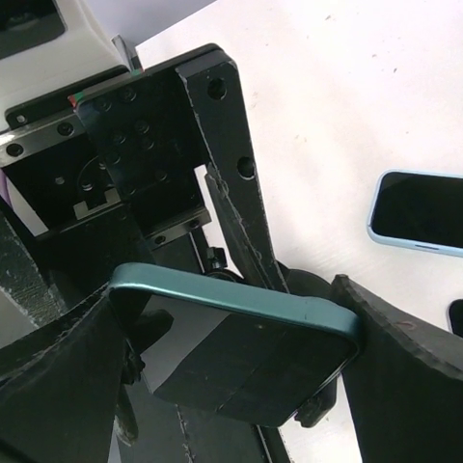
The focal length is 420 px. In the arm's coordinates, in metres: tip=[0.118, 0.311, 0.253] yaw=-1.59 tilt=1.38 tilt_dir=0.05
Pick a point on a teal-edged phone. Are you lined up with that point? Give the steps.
Teal-edged phone: pixel (256, 346)
Where the gripper would land if lowered straight down: (327, 382)
Error right in the image ≈ 0.014 m (measured parallel to the ground, though from here the point appears left of the landing spot)
Error up in the image ≈ -0.027 m (measured parallel to the ground, though from here the point appears above the landing spot)
Image right, in the arm's axes = (cos(yaw), sin(yaw)) = (cos(-1.59), sin(-1.59)) = (-0.019, -1.000)
Image up, in the arm's axes = (-sin(yaw), cos(yaw)) = (1.000, -0.019)
Move = error right * image right + error up * image up = 0.014 * (-0.019, -1.000) + (-0.027) * (1.000, -0.019) = (-0.027, -0.013) m
Goal = tip + move = (0.118, 0.311) + (-0.027, -0.013) = (0.091, 0.298) m
Length of the move = sqrt((-0.027)^2 + (-0.013)^2) = 0.030 m
Lined up (within 0.02 m)? 0.030 >= 0.02, so no
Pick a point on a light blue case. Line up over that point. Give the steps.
Light blue case: pixel (403, 243)
Where the gripper would land if lowered straight down: (327, 382)
Error right in the image ≈ 0.081 m
Error up in the image ≈ 0.116 m
Image right, in the arm's axes = (cos(yaw), sin(yaw)) = (cos(-1.59), sin(-1.59)) = (-0.019, -1.000)
Image up, in the arm's axes = (-sin(yaw), cos(yaw)) = (1.000, -0.019)
Move = error right * image right + error up * image up = 0.081 * (-0.019, -1.000) + 0.116 * (1.000, -0.019) = (0.114, -0.083) m
Goal = tip + move = (0.118, 0.311) + (0.114, -0.083) = (0.232, 0.228) m
Length of the move = sqrt(0.114^2 + (-0.083)^2) = 0.141 m
Lined up already (within 0.02 m)? 0.141 >= 0.02, so no
